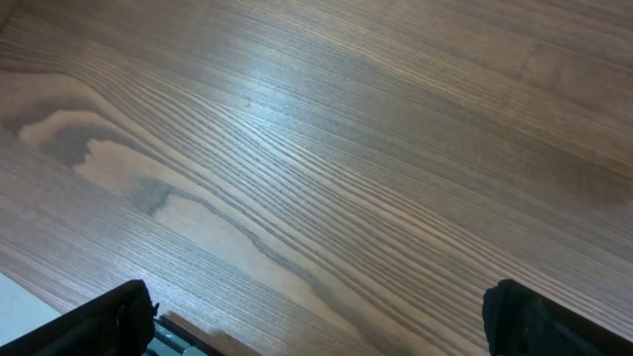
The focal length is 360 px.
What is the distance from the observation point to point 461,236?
0.362 meters

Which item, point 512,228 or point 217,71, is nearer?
point 512,228

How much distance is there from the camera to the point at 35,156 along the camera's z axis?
1.479 feet

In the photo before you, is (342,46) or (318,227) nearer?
(318,227)

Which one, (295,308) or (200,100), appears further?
(200,100)

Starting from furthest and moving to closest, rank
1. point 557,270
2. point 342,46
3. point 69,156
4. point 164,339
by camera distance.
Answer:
1. point 69,156
2. point 342,46
3. point 164,339
4. point 557,270

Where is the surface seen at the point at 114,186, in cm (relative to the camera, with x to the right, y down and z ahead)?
(-24.0, 1.0, 42.8)

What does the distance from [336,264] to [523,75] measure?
291 mm

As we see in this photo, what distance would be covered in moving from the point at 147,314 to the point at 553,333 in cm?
9.8

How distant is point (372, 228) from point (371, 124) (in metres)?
0.115

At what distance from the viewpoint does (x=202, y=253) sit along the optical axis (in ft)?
1.307

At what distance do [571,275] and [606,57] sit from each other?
23.7cm

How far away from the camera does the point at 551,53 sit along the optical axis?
15.01 inches

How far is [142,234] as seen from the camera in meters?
0.412

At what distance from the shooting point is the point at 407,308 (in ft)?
1.174

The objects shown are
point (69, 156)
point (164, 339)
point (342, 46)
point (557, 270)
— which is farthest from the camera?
point (69, 156)

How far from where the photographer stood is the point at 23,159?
1.484ft

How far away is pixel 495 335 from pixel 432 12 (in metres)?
0.402

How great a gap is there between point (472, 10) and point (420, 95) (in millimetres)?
121

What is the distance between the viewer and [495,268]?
1.154 ft

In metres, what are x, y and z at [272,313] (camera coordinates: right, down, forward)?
(-0.046, 0.143, 0.376)

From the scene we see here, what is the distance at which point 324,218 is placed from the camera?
385mm

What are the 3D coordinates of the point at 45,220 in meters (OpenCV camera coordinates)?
(-0.326, 0.051, 0.433)
